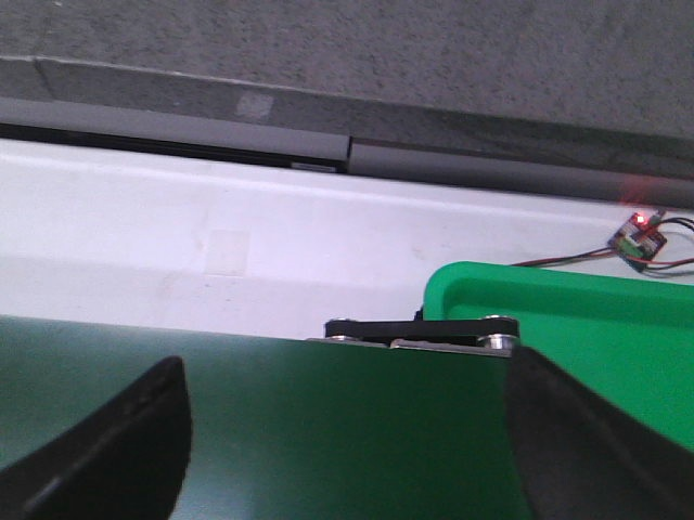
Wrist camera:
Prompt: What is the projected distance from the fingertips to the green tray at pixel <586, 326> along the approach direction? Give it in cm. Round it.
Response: Still 26 cm.

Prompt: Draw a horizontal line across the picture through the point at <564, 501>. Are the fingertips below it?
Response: No.

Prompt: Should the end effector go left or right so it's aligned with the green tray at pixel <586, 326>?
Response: Right, judging by the image.

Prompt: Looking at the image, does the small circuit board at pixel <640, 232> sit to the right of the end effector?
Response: yes

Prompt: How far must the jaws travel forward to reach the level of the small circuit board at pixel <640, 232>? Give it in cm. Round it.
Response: Roughly 33 cm ahead of the tips.

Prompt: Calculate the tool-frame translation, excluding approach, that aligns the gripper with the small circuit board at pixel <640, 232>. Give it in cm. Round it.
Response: Move 24 cm right and 8 cm down.

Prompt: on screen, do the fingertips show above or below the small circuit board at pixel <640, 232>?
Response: The fingertips appear below the small circuit board at pixel <640, 232> in the photo.

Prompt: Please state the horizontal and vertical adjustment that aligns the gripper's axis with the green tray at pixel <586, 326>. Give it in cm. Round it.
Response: Shift 18 cm right and 13 cm down.

